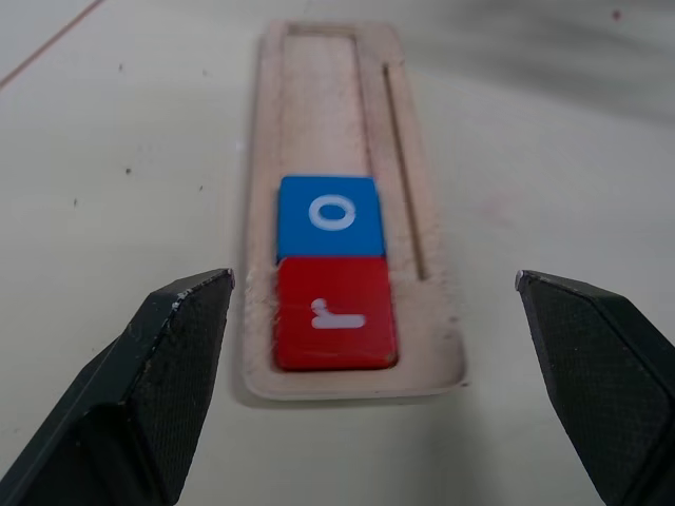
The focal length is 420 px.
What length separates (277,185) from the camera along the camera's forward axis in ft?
0.468

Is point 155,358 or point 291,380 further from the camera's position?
point 291,380

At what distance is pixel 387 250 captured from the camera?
133 mm

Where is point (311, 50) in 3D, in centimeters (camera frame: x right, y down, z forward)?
(-1.2, -9.2, 18.6)

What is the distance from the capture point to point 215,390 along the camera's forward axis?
0.106 meters

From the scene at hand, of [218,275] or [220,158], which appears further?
[220,158]

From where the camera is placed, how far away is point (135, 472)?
61 mm

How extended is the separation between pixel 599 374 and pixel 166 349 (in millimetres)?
73

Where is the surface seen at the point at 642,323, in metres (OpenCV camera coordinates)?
(0.051, 0.011, 0.068)

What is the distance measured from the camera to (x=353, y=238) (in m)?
0.126

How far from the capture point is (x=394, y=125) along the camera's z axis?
0.541 feet

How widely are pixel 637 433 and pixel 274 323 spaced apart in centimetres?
8.0

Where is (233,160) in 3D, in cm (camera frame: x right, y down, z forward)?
(-3.7, -3.3, 14.7)

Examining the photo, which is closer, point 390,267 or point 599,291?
point 599,291

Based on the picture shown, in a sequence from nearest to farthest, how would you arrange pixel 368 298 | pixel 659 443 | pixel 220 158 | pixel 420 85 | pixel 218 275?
pixel 659 443, pixel 218 275, pixel 368 298, pixel 220 158, pixel 420 85

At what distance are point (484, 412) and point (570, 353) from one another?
0.128 ft

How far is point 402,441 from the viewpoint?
0.350ft

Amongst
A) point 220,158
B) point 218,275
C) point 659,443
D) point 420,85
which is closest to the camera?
point 659,443

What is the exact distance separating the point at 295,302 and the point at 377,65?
0.123 meters

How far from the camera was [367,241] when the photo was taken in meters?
0.126

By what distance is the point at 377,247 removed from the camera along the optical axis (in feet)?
0.412

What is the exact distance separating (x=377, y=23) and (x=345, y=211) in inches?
4.85
